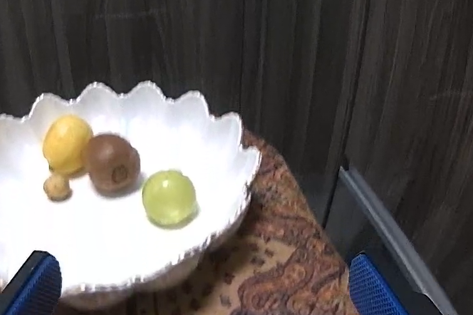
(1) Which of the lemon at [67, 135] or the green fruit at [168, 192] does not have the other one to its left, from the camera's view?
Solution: the lemon
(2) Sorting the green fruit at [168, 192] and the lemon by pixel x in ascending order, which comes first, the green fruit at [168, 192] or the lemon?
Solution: the lemon
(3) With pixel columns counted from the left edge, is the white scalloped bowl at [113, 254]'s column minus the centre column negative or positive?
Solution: negative
